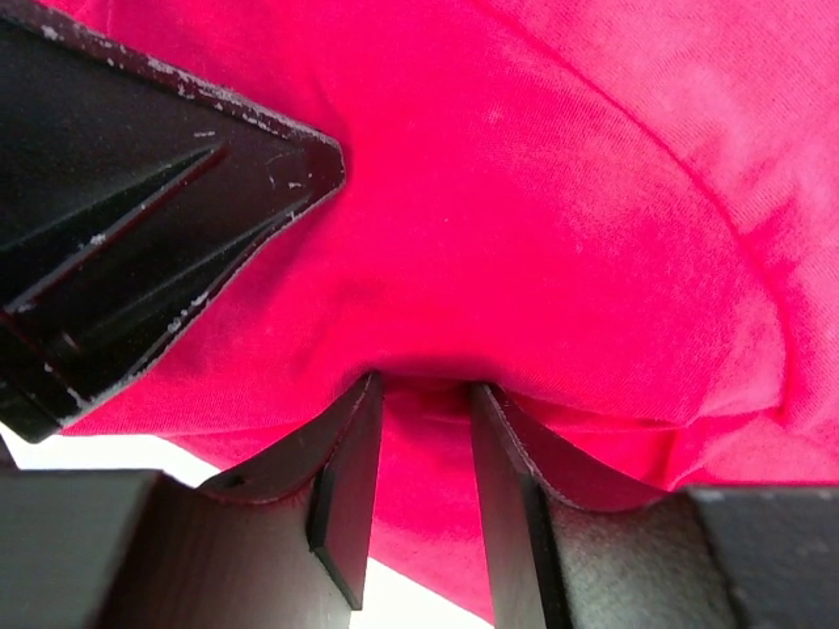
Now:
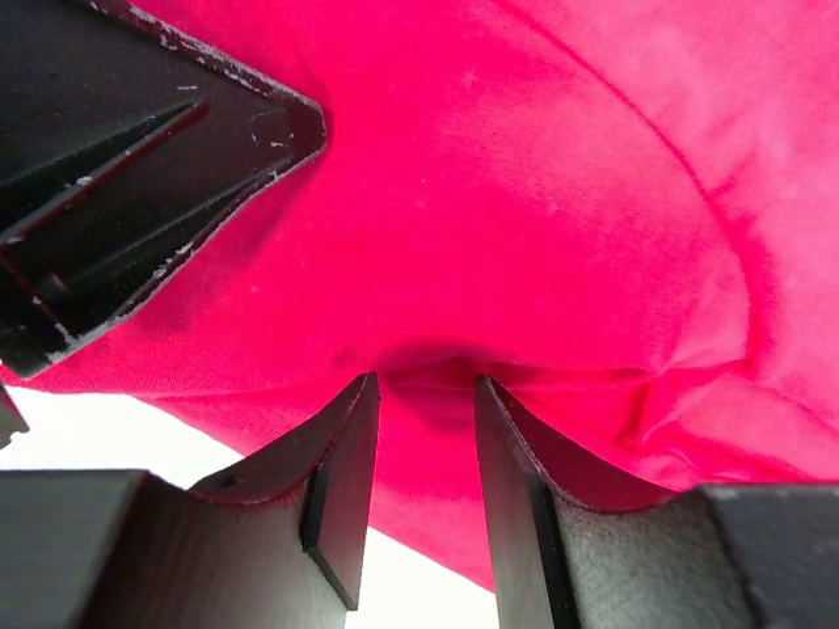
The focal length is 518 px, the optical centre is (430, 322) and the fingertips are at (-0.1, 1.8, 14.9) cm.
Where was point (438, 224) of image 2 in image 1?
[460, 265]
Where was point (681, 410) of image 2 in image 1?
[708, 457]
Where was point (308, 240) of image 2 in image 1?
[325, 279]
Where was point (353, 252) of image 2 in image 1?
[370, 292]
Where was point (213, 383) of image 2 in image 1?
[226, 421]
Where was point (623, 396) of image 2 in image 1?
[647, 441]
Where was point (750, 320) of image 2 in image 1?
[785, 370]
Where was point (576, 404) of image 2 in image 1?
[597, 446]
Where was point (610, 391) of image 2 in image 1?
[633, 434]
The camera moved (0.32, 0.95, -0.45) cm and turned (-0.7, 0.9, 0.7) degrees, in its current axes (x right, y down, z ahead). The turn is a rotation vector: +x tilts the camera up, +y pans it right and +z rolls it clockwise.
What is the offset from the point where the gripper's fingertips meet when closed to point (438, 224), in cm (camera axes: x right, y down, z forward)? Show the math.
Same point in image 1: (460, 265)
Lens distortion: small
Without the rotation = (460, 265) rotated by (0.7, -0.9, -0.7) degrees = (451, 258)
Shift in y = 258 - 224 = 34 px
Pixels from centre = 258 - 322 = -64 px
Depth = (focal length × move down - pixels from centre × move ahead) / shift = (518 × 0.95 - (-64) × (-0.45)) / 34 = (492.1 - 28.8) / 34 = 463.3 / 34 = 13.6 cm
Right of the camera = (x - centre x) × depth / focal length = (438 - 430) × 13.6 / 518 = 0.2 cm
Down from the camera = (y - centre y) × depth / focal length = (224 - 322) × 13.6 / 518 = -2.6 cm
Offset = (right, down, depth) - fingertips = (0.2, -2.6, 13.6) - (-0.1, 1.8, 14.9) = (0.3, -4.4, -1.3) cm
Between the fingers? no
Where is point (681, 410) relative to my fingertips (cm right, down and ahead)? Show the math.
Same point in image 1: (708, 457)
Lens distortion: small
Without the rotation = (708, 457) rotated by (0.7, -0.9, -0.7) degrees = (698, 446)
Shift in y = 446 - 410 = 36 px
Pixels from centre = 446 - 322 = 124 px
Depth = (focal length × move down - pixels from centre × move ahead) / shift = (518 × 0.95 - 124 × (-0.45)) / 36 = (492.1 - (-55.8)) / 36 = 547.9 / 36 = 15.2 cm
Right of the camera = (x - centre x) × depth / focal length = (681 - 430) × 15.2 / 518 = 7.4 cm
Down from the camera = (y - centre y) × depth / focal length = (410 - 322) × 15.2 / 518 = 2.6 cm
Offset = (right, down, depth) - fingertips = (7.4, 2.6, 15.2) - (-0.1, 1.8, 14.9) = (7.5, 0.8, 0.3) cm
Between the fingers? no
